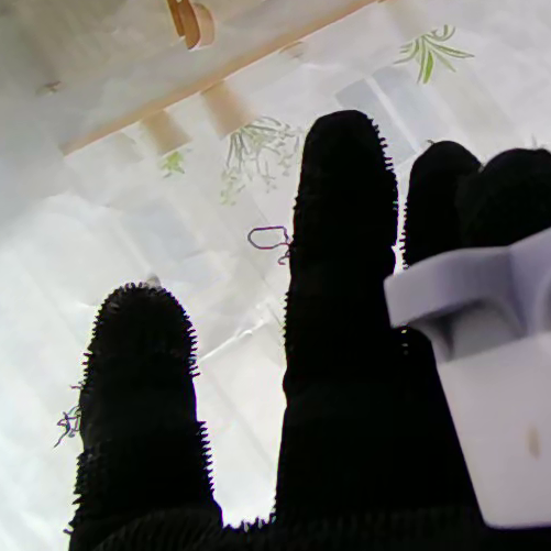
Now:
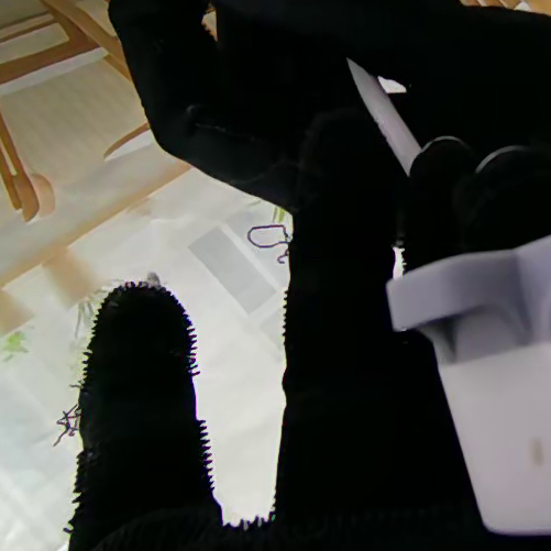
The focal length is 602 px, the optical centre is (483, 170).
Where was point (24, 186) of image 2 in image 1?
[188, 14]
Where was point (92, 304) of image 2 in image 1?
[244, 136]
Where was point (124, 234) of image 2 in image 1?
[276, 74]
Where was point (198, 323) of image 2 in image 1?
hidden
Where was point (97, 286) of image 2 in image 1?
[249, 120]
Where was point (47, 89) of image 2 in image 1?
out of view
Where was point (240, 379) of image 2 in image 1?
hidden
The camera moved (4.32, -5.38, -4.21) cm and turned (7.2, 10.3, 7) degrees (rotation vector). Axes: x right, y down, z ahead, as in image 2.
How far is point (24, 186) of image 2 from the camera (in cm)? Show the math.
Same point in image 1: (188, 14)
Lens distortion: small
With the camera's turn undone = (188, 14) rotated by (-7.2, -10.3, -7) degrees = (33, 126)
Parallax in y = 126 - 186 = -60 px
Pixels from centre = 126 - 170 = -44 px
Depth = (focal length * move down - pixels from centre * move ahead) / parallax = (602 * (-5.38) - (-44) * (-4.21)) / (-60) = (-3238.76 - 185.24) / (-60) = -3424 / (-60) = 57.1 cm
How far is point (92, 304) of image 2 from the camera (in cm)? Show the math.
Same point in image 1: (244, 136)
Lens distortion: small
With the camera's turn undone = (244, 136) rotated by (-7.2, -10.3, -7) degrees = (108, 252)
Parallax in y = 252 - 304 = -52 px
Pixels from centre = 252 - 170 = 82 px
Depth = (focal length * move down - pixels from centre * move ahead) / parallax = (602 * (-5.38) - 82 * (-4.21)) / (-52) = (-3238.76 - (-345.22)) / (-52) = -2893.54 / (-52) = 55.6 cm
